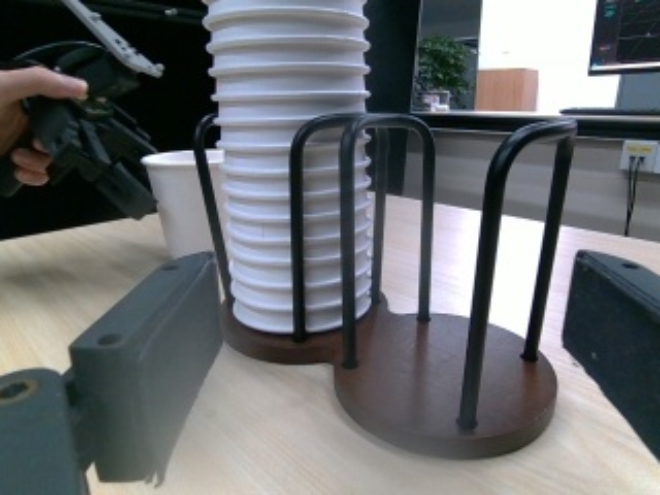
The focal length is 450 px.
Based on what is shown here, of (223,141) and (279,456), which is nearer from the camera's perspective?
(279,456)

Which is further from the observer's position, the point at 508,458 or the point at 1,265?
the point at 1,265

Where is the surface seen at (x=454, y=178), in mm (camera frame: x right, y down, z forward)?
(473, -261, 1671)

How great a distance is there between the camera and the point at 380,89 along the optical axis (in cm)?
138.0

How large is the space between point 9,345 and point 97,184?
0.126 metres

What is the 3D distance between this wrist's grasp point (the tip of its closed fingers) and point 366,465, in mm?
102

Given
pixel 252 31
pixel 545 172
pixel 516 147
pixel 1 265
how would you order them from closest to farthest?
pixel 516 147
pixel 252 31
pixel 1 265
pixel 545 172

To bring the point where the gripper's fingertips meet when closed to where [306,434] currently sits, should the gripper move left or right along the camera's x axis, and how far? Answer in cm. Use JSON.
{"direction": "left", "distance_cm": 2.5}

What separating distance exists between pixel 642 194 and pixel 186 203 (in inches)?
55.16

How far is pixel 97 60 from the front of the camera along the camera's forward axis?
13.73 inches

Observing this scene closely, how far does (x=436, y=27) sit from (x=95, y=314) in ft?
17.145

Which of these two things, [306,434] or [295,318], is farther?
[295,318]

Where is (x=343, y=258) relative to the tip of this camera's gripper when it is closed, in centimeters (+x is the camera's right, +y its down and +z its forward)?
(-0.8, -0.1, 9.5)

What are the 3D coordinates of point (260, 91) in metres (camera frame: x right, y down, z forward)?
(-0.032, -0.074, 0.214)

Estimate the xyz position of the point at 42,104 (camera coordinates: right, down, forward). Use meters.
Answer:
(-0.210, -0.105, 0.337)

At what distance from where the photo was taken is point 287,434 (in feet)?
0.638

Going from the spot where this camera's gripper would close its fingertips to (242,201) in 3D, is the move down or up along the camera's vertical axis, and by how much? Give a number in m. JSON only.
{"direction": "up", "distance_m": 0.031}

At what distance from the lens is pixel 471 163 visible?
1.619m

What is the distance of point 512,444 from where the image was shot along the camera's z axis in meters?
0.175

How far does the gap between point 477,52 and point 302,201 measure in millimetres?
4927

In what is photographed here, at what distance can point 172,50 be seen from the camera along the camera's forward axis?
111.2 centimetres

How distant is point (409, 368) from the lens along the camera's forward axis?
8.56 inches

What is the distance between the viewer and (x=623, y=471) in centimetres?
16.6

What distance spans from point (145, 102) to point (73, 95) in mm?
749

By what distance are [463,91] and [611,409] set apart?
15.626ft

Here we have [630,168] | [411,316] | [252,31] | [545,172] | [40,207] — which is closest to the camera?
[252,31]

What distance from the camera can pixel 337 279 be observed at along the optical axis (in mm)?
246
